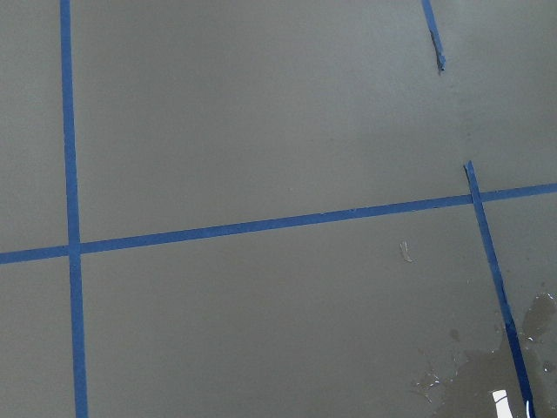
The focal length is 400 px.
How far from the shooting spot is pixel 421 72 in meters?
0.452

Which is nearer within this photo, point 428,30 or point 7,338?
point 7,338

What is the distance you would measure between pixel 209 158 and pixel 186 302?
14.2 cm

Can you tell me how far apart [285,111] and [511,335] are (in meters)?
0.320

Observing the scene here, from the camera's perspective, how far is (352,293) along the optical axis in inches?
15.42

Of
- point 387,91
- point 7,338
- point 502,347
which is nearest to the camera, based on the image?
point 7,338

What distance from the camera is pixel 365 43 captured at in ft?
1.486

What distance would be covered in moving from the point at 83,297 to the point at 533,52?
0.556 meters

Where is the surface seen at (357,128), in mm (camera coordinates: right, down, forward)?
(83, -88, 430)

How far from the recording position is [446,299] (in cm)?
40.0

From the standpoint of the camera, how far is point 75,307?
36.3 centimetres

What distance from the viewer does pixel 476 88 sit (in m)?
0.456

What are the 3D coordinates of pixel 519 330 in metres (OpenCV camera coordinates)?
(0.238, 0.118, 0.401)

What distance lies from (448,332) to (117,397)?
1.020ft

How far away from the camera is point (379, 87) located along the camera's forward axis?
44.3cm

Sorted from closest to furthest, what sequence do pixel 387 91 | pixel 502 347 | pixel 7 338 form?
pixel 7 338
pixel 502 347
pixel 387 91

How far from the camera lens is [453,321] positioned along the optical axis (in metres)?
0.396

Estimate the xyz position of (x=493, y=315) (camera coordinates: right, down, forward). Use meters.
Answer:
(0.212, 0.104, 0.401)

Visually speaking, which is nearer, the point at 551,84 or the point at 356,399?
the point at 356,399

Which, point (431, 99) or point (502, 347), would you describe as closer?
point (502, 347)

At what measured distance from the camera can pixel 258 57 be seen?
43.5 centimetres

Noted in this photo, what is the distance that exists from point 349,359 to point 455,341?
0.350ft

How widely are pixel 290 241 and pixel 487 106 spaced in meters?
0.273
